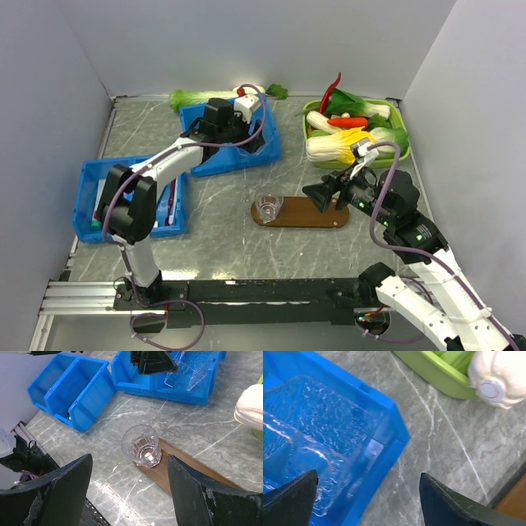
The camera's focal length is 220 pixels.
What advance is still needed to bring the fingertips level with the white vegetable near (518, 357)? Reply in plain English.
0.112 m along the approach axis.
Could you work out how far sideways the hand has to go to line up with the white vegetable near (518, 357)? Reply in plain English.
Approximately 0.134 m to the right.
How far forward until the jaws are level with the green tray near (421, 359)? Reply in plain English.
Estimated 0.201 m.
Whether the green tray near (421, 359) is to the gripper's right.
yep
